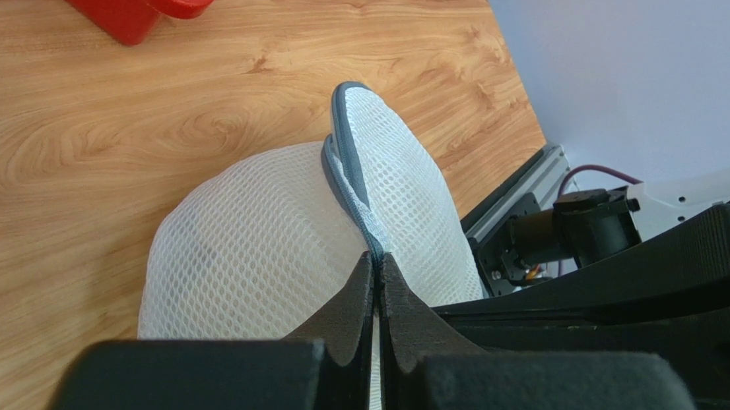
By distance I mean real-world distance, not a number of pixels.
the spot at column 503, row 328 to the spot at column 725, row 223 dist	8 centimeters
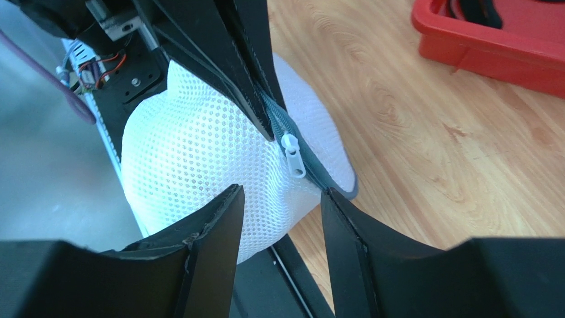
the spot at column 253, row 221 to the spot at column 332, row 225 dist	9 centimeters
